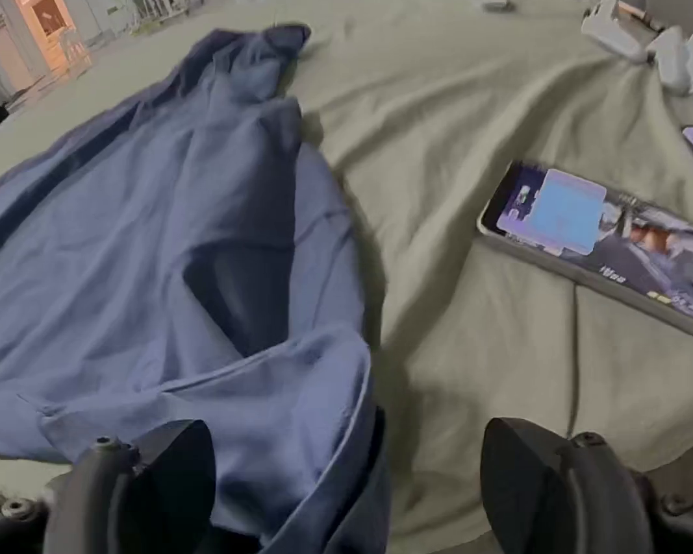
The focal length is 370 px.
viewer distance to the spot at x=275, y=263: 19.2 cm
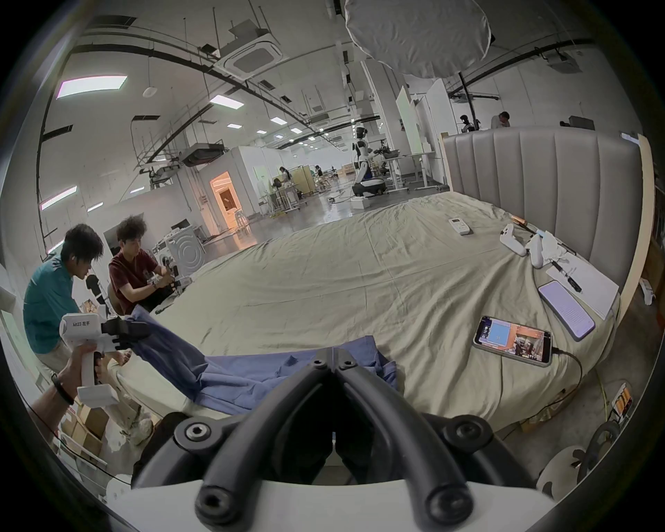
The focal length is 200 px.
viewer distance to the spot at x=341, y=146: 647.0 cm
